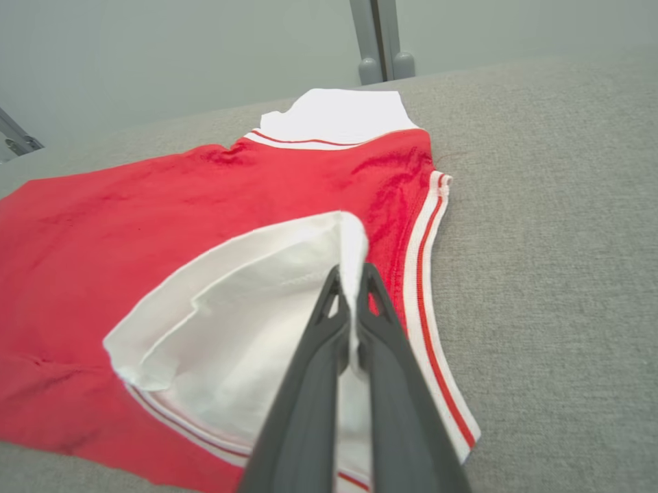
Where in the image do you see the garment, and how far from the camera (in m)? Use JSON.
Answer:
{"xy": [108, 232], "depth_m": 0.290}

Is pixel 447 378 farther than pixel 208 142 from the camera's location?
No

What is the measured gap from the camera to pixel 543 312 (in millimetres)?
165

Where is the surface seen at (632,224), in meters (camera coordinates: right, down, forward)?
(0.170, -0.012, 0.179)

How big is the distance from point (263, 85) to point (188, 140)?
0.452 m

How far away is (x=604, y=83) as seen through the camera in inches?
10.29

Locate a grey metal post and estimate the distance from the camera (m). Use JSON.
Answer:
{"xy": [388, 41], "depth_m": 0.641}

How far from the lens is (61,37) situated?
2.367 feet

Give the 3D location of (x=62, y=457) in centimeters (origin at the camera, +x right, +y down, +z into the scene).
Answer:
(-15.4, 12.2, 19.2)

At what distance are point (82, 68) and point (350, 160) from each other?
0.863m

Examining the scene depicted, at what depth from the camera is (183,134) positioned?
38.9 centimetres

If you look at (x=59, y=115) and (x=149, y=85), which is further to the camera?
(x=59, y=115)

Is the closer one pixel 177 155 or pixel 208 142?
pixel 177 155

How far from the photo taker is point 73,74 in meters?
0.790

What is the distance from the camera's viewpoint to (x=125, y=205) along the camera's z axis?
30.9 cm

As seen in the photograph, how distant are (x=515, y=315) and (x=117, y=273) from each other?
0.876ft

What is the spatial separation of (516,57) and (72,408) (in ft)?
2.621

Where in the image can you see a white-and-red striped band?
(427, 232)

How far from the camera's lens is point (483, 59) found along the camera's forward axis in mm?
629

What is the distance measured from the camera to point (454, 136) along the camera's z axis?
10.24 inches
